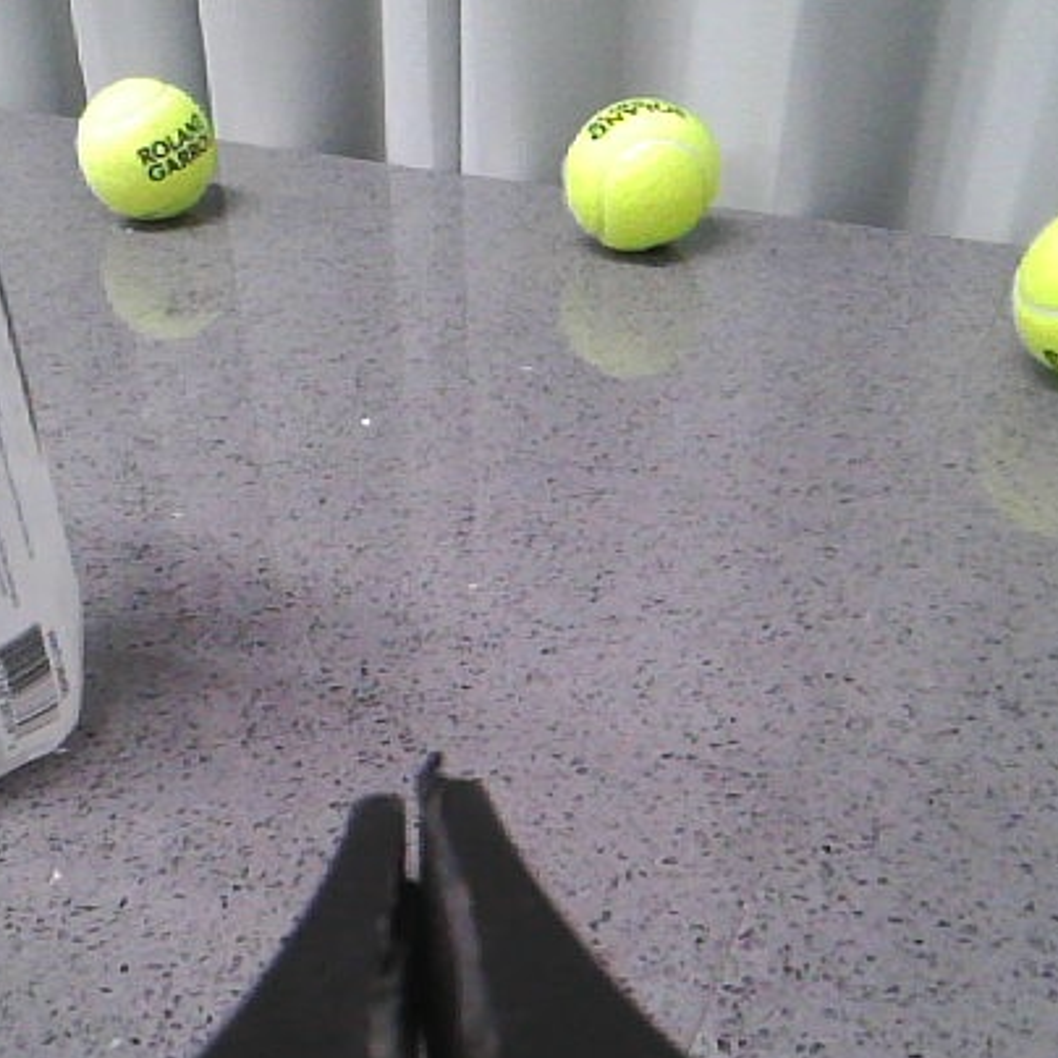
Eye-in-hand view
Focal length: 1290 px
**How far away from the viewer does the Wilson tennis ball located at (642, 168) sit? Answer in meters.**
0.564

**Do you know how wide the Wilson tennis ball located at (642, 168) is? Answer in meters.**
0.066

